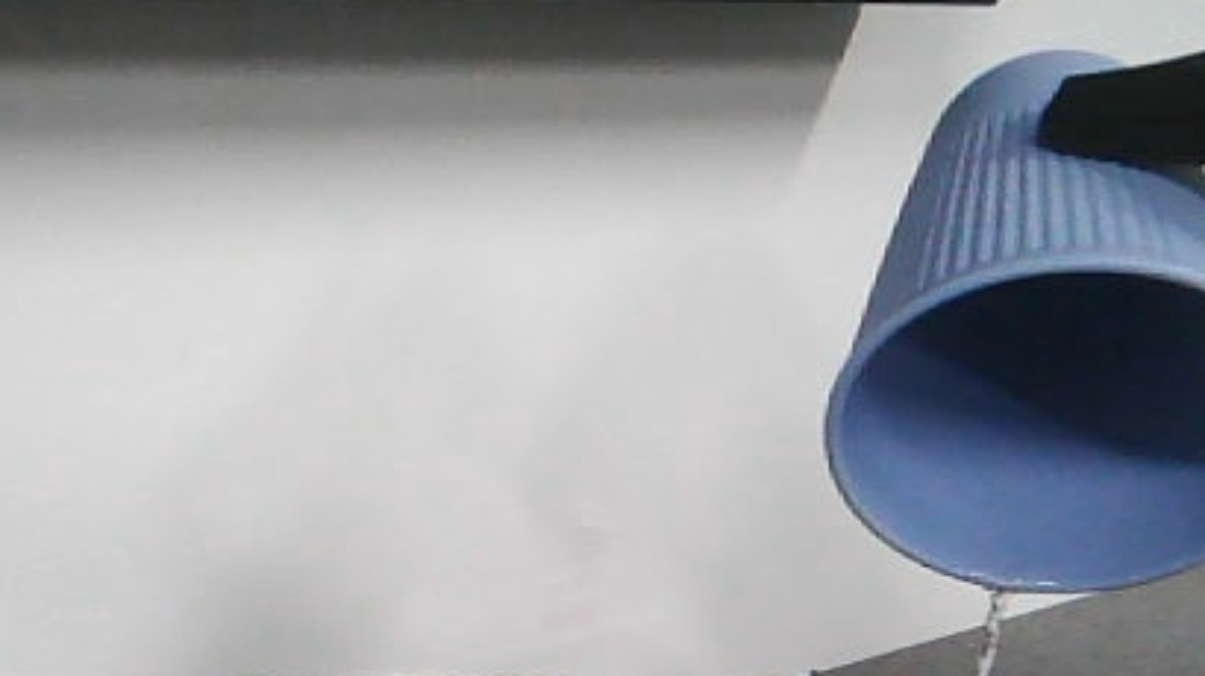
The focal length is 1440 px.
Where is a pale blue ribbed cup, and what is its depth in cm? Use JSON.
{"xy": [1080, 398], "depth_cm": 31.3}
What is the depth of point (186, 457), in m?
0.470
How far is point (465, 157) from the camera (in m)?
0.481
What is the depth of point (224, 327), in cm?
46.0
